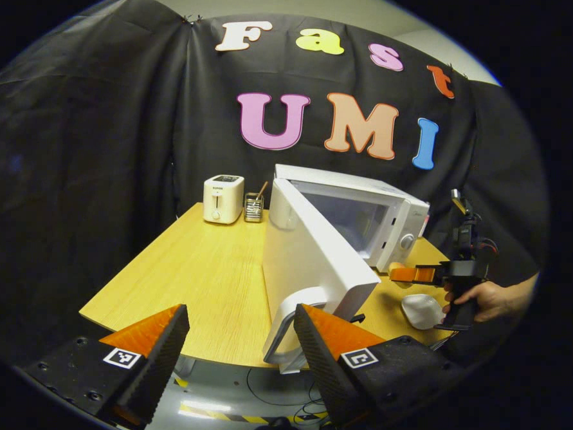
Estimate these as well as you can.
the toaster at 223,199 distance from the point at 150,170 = 36.9 cm
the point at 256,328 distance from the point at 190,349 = 12.0 cm
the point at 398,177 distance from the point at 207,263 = 91.3 cm
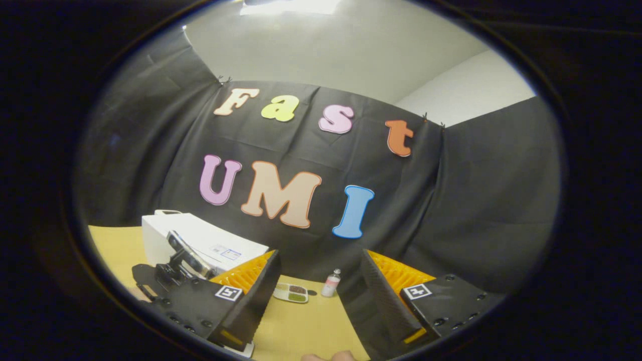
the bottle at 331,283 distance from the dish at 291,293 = 19.2 cm
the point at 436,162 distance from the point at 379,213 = 51.7 cm
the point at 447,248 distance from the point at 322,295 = 65.1 cm
